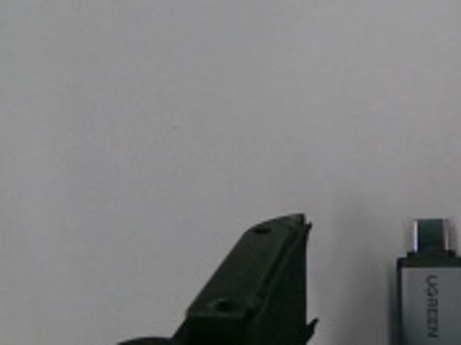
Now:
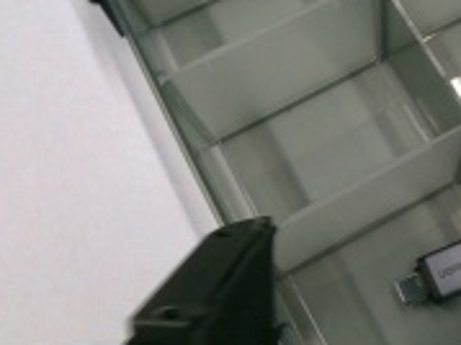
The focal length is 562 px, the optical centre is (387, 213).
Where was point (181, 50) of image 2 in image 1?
out of view
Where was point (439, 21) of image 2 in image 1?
out of view
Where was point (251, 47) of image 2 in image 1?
out of view
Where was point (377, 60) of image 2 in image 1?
out of view
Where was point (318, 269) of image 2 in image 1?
out of view
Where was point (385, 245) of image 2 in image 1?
out of view
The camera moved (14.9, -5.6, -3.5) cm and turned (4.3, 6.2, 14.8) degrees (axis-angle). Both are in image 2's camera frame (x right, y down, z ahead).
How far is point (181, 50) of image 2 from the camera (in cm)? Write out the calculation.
In image 1: out of view, so can't triangulate
Depth: about 18.8 cm
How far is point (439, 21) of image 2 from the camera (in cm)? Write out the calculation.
In image 1: out of view, so can't triangulate
Depth: about 18.4 cm
